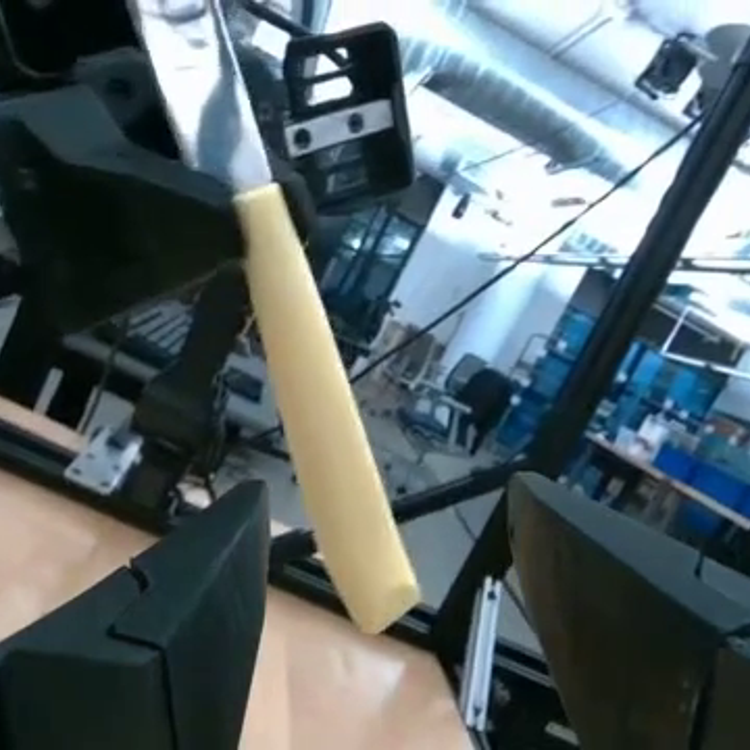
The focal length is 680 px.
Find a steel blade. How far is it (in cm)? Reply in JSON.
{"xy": [203, 84], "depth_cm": 13.8}
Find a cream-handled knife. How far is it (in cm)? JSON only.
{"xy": [184, 34], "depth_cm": 13.6}
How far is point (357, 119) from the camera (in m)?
0.22
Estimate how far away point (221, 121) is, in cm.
14.0
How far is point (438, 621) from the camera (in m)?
0.73
